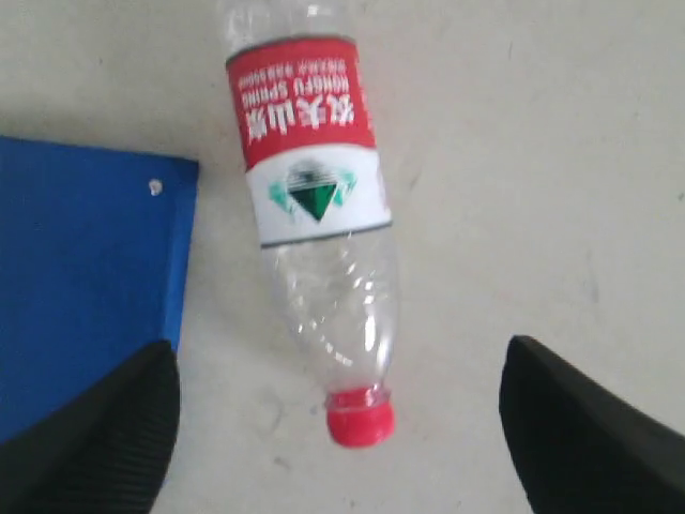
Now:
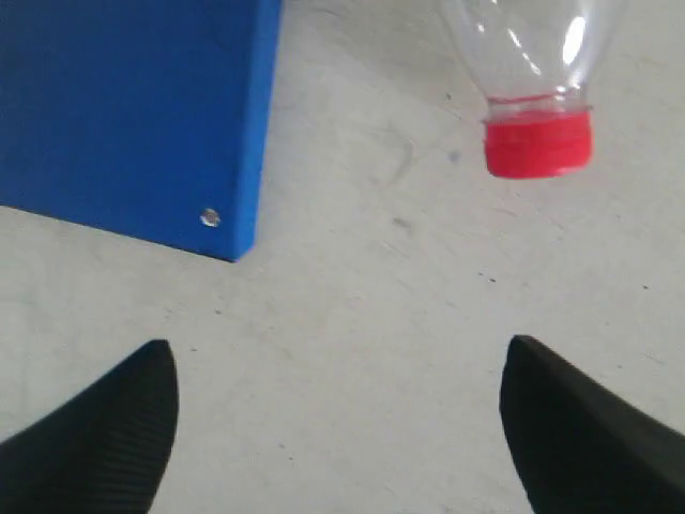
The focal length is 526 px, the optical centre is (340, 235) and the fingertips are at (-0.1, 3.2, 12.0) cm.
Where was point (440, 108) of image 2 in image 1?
[301, 376]
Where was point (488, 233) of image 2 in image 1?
[344, 467]
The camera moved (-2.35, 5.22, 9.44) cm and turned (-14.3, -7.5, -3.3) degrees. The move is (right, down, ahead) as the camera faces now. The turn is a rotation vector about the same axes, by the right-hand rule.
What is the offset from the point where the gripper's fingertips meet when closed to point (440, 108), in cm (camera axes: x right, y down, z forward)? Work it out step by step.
In image 1: (301, 376)
Lens distortion: small
Without the rotation = (301, 376) rotated by (14.3, 7.5, 3.3) degrees = (366, 241)
Shift in y = 241 - 108 = 133 px
Pixels from centre = 241 - 235 = 6 px
Depth = (focal length * move down - pixels from centre * move ahead) / shift = (526 * 5.22 - 6 * 9.44) / 133 = (2745.72 - 56.64) / 133 = 2689.08 / 133 = 20.2 cm
Right of the camera = (x - centre x) * depth / focal length = (440 - 340) * 20.2 / 526 = 3.8 cm
Down from the camera = (y - centre y) * depth / focal length = (108 - 235) * 20.2 / 526 = -4.9 cm
Offset = (right, down, depth) - fingertips = (3.8, -4.9, 20.2) - (-0.1, 3.2, 12.0) = (3.9, -8.1, 8.2) cm
Between the fingers? no
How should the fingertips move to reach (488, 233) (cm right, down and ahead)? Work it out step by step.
In image 1: (344, 467)
Lens distortion: small
Without the rotation = (344, 467) rotated by (14.3, 7.5, 3.3) degrees = (402, 326)
Shift in y = 326 - 233 = 93 px
Pixels from centre = 326 - 235 = 91 px
Depth = (focal length * move down - pixels from centre * move ahead) / shift = (526 * 5.22 - 91 * 9.44) / 93 = (2745.72 - 859.04) / 93 = 1886.68 / 93 = 20.3 cm
Right of the camera = (x - centre x) * depth / focal length = (488 - 340) * 20.3 / 526 = 5.7 cm
Down from the camera = (y - centre y) * depth / focal length = (233 - 235) * 20.3 / 526 = -0.1 cm
Offset = (right, down, depth) - fingertips = (5.7, -0.1, 20.3) - (-0.1, 3.2, 12.0) = (5.8, -3.3, 8.3) cm
Between the fingers? no
